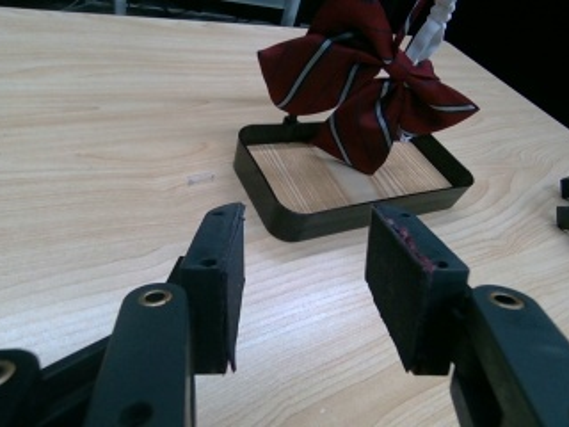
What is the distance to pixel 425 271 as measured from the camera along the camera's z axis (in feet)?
0.245

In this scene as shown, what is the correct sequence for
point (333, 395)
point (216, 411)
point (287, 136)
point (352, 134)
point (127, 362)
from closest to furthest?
point (127, 362) < point (216, 411) < point (333, 395) < point (352, 134) < point (287, 136)

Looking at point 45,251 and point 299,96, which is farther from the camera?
point 299,96

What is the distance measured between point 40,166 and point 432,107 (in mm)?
276

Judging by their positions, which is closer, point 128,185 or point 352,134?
point 128,185

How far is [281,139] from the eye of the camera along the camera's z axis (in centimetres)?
33.2

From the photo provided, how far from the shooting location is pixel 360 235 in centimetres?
30.0

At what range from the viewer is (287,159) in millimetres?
322

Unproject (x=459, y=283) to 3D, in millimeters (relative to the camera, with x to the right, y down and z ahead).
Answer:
(33, 13, 74)

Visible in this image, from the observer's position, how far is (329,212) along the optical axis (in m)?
0.264

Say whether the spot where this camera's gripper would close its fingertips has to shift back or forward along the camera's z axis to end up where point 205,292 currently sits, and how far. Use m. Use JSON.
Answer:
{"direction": "back", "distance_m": 0.040}

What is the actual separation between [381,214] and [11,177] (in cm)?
25.1

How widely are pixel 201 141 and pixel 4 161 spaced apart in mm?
141

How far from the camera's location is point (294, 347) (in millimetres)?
222

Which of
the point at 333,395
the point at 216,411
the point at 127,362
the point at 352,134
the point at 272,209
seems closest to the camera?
the point at 127,362

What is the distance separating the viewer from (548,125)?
567mm

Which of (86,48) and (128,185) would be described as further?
(86,48)

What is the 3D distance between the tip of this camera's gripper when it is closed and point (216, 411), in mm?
123

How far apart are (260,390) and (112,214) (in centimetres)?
14.3

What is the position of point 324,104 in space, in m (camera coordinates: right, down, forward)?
(0.030, -0.081, 0.289)

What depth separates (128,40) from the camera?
40.1cm

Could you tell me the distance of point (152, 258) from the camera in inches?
9.21

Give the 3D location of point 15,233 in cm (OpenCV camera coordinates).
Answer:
(-15.7, 1.2, 21.8)

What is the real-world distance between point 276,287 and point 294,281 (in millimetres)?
13

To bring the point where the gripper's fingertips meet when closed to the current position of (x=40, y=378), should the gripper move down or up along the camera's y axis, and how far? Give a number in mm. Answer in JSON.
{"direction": "down", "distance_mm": 17}

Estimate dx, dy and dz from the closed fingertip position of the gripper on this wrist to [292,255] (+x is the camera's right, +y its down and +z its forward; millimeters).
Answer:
(0, 21, 154)

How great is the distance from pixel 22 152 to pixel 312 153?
220 mm
